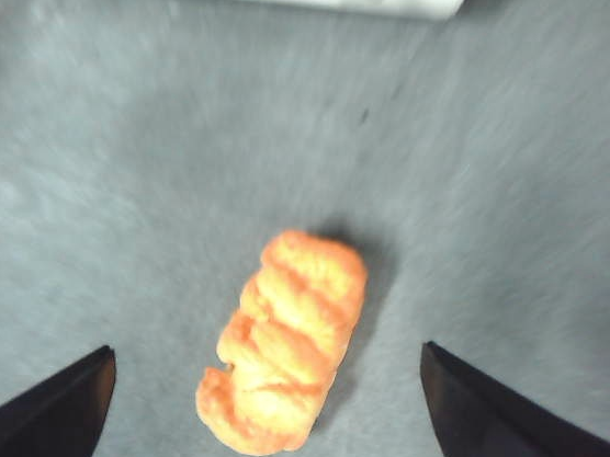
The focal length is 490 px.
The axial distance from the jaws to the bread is 9 centimetres.
